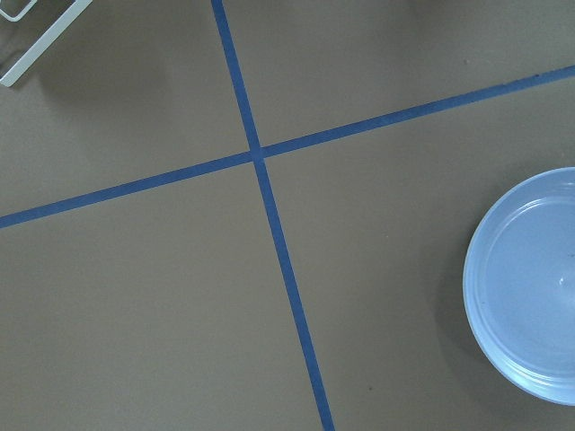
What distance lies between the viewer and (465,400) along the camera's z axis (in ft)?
1.208

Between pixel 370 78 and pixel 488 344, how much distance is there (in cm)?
25.7

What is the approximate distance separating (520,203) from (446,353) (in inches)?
5.81

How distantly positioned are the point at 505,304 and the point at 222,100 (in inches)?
12.29

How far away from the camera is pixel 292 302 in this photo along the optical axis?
37.4cm

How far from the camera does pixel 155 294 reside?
0.375m

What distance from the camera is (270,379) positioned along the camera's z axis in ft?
1.218

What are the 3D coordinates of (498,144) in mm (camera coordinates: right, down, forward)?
(189, -66, 375)

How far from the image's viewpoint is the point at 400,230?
37.3 cm

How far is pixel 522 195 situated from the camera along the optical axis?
1.194 feet

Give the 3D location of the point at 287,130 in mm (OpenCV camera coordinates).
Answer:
(-1, -79, 378)

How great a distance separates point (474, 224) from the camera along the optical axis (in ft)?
1.225

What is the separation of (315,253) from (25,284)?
0.263 m

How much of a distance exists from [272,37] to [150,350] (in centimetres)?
30.4

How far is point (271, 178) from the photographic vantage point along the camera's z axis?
376mm

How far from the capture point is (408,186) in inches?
14.73

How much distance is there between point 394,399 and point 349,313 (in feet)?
0.279

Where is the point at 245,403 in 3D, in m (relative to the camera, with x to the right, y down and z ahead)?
(-0.037, 0.165, 0.370)
